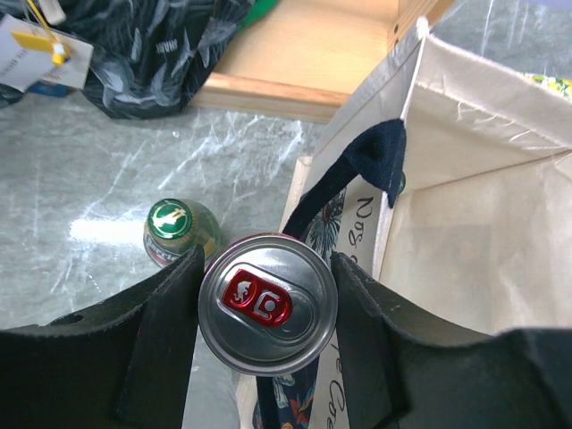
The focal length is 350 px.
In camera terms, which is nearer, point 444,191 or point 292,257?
point 292,257

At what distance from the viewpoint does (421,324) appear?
0.074 m

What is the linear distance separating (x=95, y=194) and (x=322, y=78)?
30.2cm

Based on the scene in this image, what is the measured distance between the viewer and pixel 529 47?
0.534 metres

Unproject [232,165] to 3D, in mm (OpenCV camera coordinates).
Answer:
(-61, -60, 410)

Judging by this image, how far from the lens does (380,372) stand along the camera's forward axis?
74 mm

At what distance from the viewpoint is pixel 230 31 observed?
37.8 cm

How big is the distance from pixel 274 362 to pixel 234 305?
0.026 metres

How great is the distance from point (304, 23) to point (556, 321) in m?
0.418

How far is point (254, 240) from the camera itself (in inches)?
5.05

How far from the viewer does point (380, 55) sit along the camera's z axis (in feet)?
1.533

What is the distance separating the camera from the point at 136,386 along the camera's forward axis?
0.078 metres

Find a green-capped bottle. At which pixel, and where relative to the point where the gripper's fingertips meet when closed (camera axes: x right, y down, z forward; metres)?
[174, 228], offset (-0.059, -0.011, 0.056)

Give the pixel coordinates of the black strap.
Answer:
(375, 161)

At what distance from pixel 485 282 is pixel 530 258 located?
0.138ft

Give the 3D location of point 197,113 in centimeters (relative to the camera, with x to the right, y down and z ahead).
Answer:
(-10.2, -12.1, 41.0)

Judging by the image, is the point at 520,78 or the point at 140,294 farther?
the point at 520,78

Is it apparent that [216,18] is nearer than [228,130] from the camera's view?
Yes

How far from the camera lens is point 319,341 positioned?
0.420 ft
